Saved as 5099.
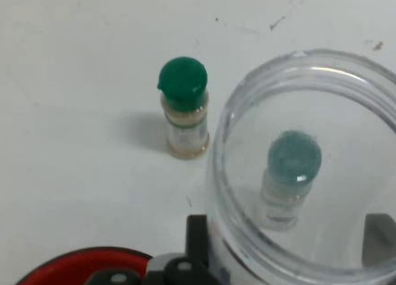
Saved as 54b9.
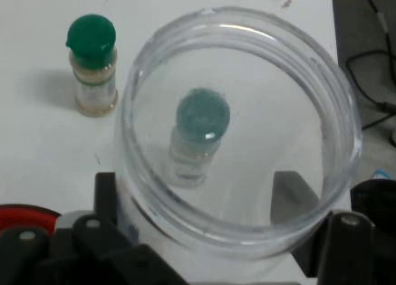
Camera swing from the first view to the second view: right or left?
Right.
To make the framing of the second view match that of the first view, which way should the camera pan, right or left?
Left.
